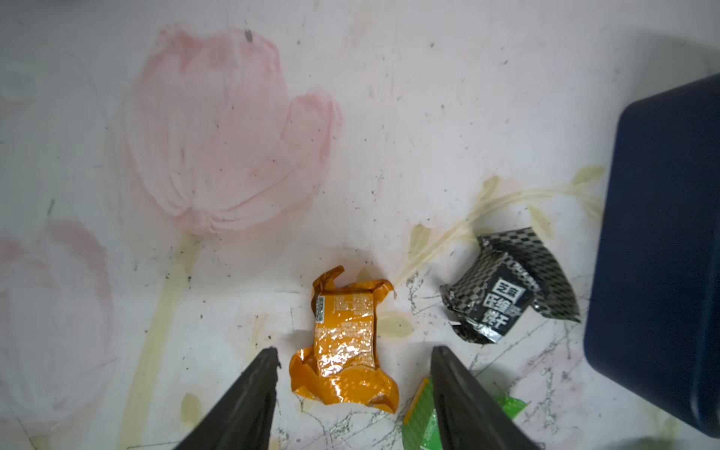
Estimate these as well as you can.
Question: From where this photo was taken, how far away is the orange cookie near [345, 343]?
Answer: approx. 13.4 centimeters

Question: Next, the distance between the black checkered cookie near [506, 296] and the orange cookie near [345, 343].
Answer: approx. 9.4 centimeters

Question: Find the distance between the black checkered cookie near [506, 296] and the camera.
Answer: approx. 14.4 centimeters

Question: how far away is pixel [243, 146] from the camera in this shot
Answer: approx. 14.2 centimeters

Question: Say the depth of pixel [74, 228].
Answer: approx. 13.1 centimeters

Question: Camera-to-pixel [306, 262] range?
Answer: approx. 14.8 centimeters

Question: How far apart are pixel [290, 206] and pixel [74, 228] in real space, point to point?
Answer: approx. 11.0 centimeters

